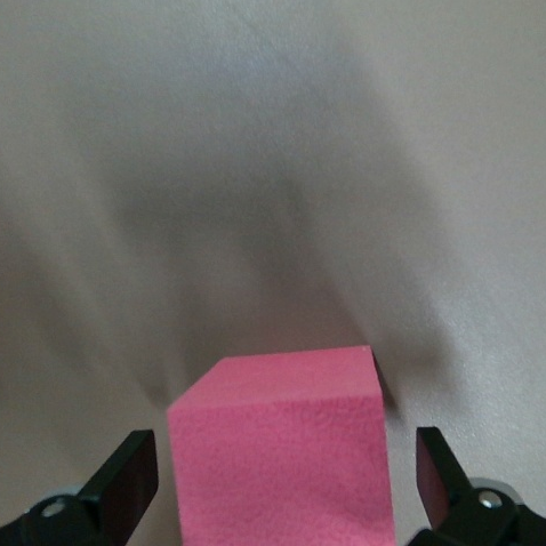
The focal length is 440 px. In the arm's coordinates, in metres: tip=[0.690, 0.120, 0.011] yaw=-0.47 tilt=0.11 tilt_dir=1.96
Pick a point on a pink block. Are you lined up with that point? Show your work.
Pink block: pixel (280, 454)
Going straight down, the gripper lands at: (287, 434)
Error right in the image ≈ 0.004 m
Error up in the image ≈ 0.013 m (measured parallel to the ground, though from here the point appears below the landing spot)
Image right, in the arm's axes = (cos(yaw), sin(yaw)) = (cos(-0.47), sin(-0.47)) = (0.892, -0.453)
Image up, in the arm's axes = (-sin(yaw), cos(yaw)) = (0.453, 0.892)
Move = error right · image right + error up · image up = 0.004 · (0.892, -0.453) + 0.013 · (0.453, 0.892) = (0.009, 0.010) m
New position = tip + move = (0.690, 0.120) + (0.009, 0.010) = (0.699, 0.130) m
Distance to move = √(0.009² + 0.010²) = 0.013 m
Lined up (within 0.02 m)? 0.013 < 0.02, so yes
